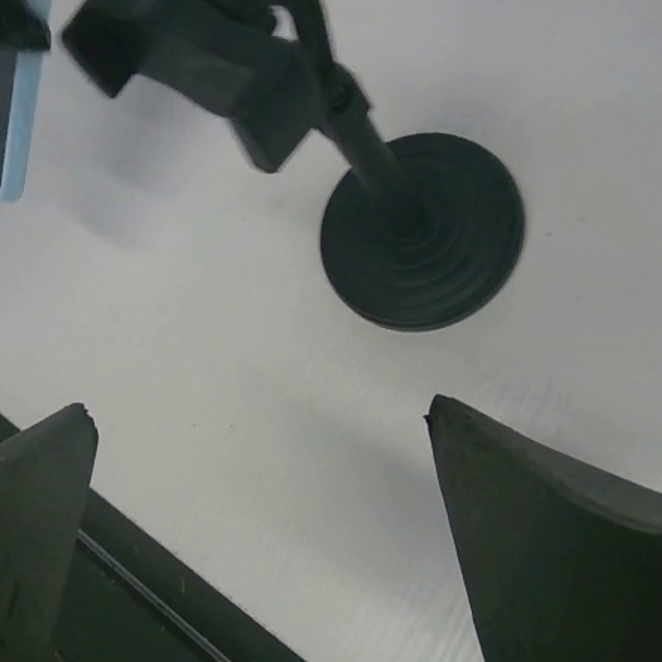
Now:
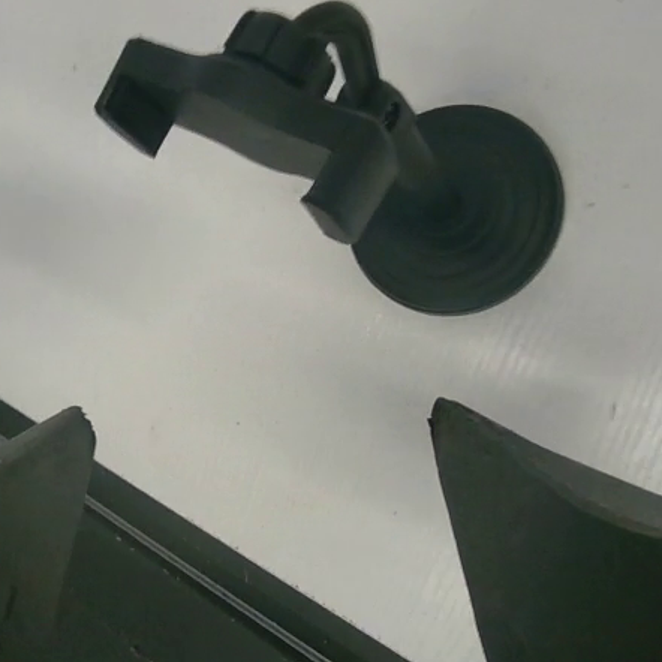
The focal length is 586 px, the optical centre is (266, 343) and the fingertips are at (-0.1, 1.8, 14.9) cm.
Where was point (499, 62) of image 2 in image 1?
[475, 99]
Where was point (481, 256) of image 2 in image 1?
[441, 273]
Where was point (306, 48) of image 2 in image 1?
out of view
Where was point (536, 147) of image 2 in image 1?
[501, 176]
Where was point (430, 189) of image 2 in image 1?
[391, 195]
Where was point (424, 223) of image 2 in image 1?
[389, 236]
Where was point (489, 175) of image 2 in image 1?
[454, 198]
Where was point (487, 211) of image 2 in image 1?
[450, 231]
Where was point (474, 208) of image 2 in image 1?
[436, 226]
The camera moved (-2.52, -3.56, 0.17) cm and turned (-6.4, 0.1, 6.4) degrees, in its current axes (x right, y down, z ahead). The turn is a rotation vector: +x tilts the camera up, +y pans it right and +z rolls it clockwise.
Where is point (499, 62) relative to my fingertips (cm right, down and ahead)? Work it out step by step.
Match in image 1: (475, 99)
Lens distortion: small
With the camera's turn undone = (475, 99) rotated by (6.4, -0.1, -6.4) degrees = (452, -5)
Shift in y = -5 - 62 = -67 px
Pixels from centre = -5 - 343 = -348 px
Depth = (focal length * move down - pixels from centre * move ahead) / shift = (586 * (-3.56) - (-348) * 0.17) / (-67) = (-2086.16 - (-59.16)) / (-67) = -2027 / (-67) = 30.3 cm
Right of the camera ~ 12.2 cm
Down from the camera ~ -14.7 cm
Offset = (right, down, depth) - fingertips = (12.2, -14.7, 30.3) - (-0.1, 1.8, 14.9) = (12.3, -16.5, 15.4) cm
If I closed now, would that point be between the fingertips? no
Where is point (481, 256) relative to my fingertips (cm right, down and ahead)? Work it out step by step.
Match in image 1: (441, 273)
Lens distortion: small
With the camera's turn undone = (441, 273) rotated by (6.4, -0.1, -6.4) degrees = (431, 186)
Shift in y = 186 - 256 = -70 px
Pixels from centre = 186 - 343 = -157 px
Depth = (focal length * move down - pixels from centre * move ahead) / shift = (586 * (-3.56) - (-157) * 0.17) / (-70) = (-2086.16 - (-26.69)) / (-70) = -2059.47 / (-70) = 29.4 cm
Right of the camera = (x - centre x) * depth / focal length = (481 - 266) * 29.4 / 586 = 10.8 cm
Down from the camera = (y - centre y) * depth / focal length = (256 - 343) * 29.4 / 586 = -4.4 cm
Offset = (right, down, depth) - fingertips = (10.8, -4.4, 29.4) - (-0.1, 1.8, 14.9) = (10.9, -6.2, 14.5) cm
If I closed now, would that point be between the fingertips? no
